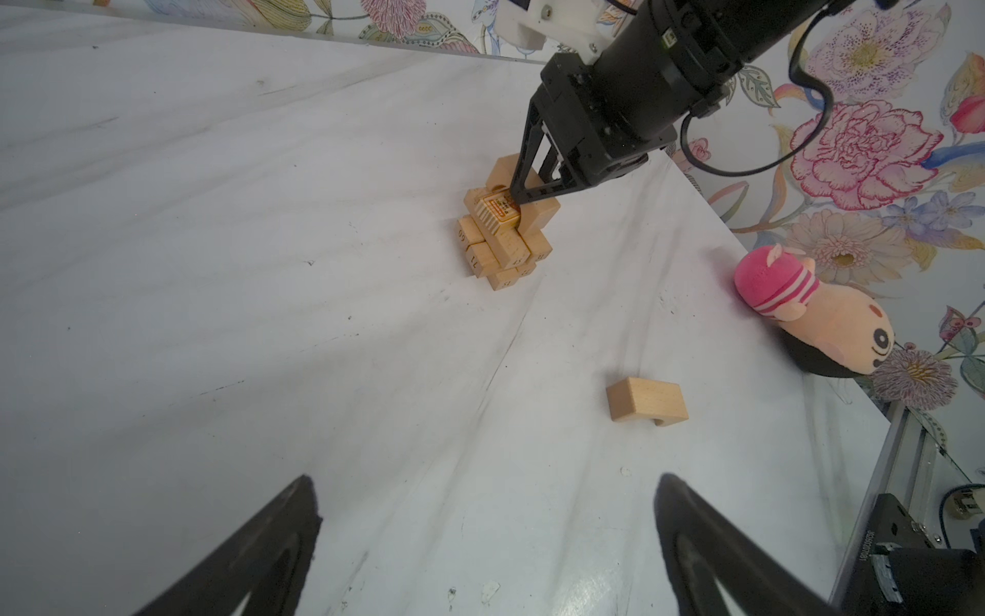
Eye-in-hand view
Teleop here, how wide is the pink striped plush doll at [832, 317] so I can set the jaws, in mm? I'd estimate 72 mm.
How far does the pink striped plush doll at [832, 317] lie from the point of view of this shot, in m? 0.401 m from the camera.
